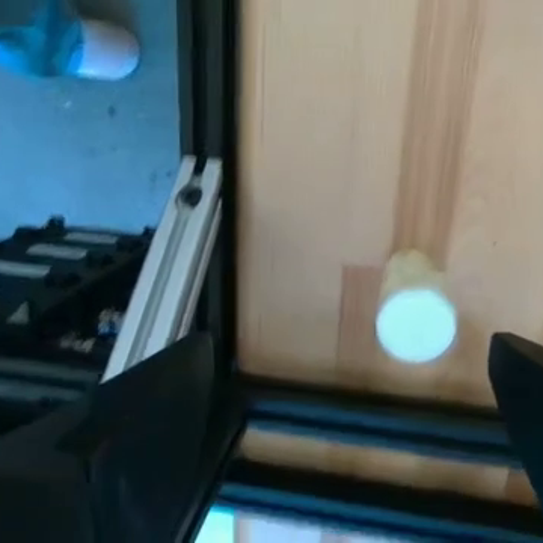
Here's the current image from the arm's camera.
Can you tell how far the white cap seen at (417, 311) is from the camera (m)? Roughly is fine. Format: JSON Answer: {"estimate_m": 0.16}
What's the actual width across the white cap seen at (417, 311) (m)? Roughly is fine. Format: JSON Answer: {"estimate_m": 0.03}
